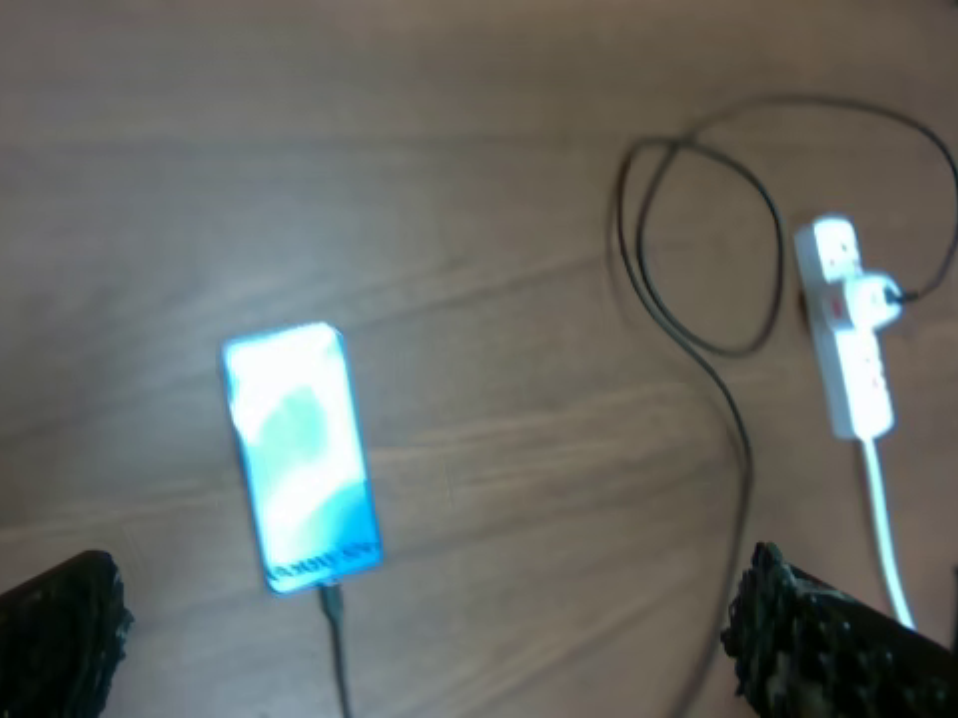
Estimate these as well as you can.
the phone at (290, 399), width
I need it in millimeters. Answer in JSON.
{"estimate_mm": 74}
